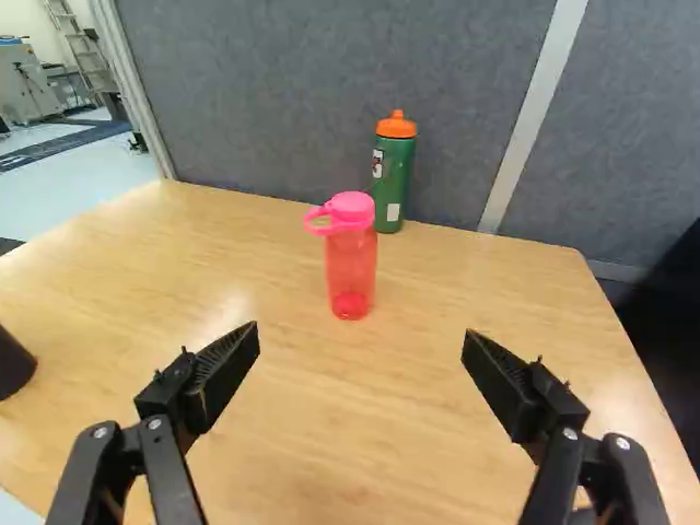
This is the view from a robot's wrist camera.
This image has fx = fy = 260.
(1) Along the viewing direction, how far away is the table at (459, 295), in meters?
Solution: 0.425 meters
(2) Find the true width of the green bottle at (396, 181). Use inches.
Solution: 2.8 inches
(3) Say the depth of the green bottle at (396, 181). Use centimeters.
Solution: 48.2 centimeters
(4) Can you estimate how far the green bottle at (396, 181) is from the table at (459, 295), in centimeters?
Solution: 23.6 centimeters
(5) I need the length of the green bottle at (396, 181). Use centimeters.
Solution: 22.3 centimeters
